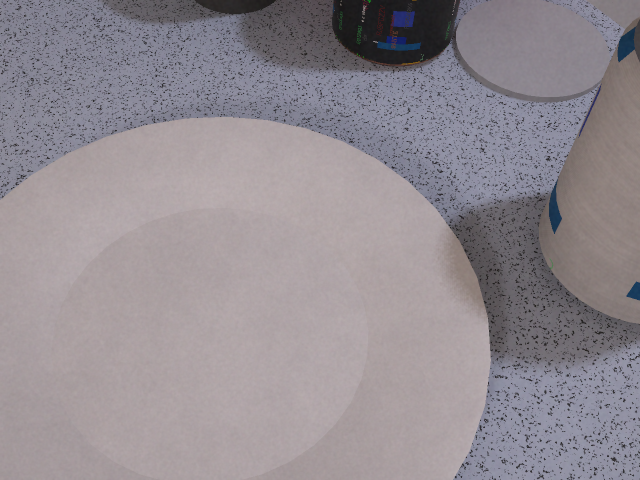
- Say the depth of the plate located at (x=234, y=313). (in centimetres)
= 33.7
- Say the depth of the coaster located at (x=532, y=50). (in centimetres)
= 45.5
- Say the depth of pixel (x=32, y=199). (in centimetres)
= 35.7
